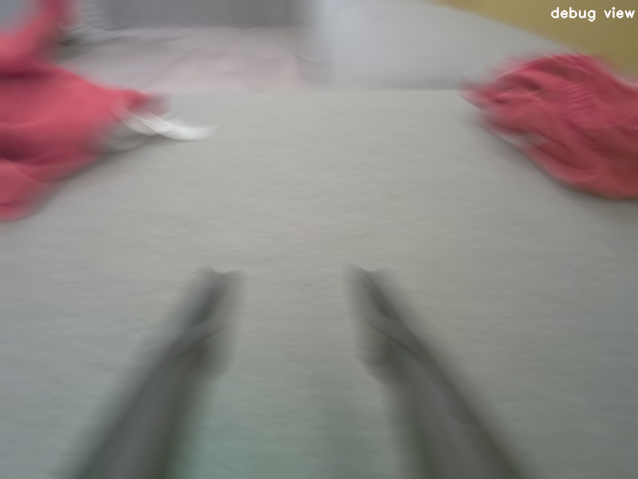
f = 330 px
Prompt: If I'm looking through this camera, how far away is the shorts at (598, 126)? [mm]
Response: 191 millimeters from the camera.

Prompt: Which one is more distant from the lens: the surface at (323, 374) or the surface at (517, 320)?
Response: I'd go with the surface at (517, 320).

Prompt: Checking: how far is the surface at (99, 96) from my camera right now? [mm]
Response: The camera is 227 millimeters from the surface at (99, 96).

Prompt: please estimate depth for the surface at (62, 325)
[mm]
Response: 134 millimeters from the camera.

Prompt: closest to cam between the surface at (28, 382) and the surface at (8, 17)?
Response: Should be the surface at (28, 382).

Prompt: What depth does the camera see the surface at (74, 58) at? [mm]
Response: It's roughly 2088 millimeters from the lens.

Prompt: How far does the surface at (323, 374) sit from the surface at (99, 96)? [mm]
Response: ~248 millimeters

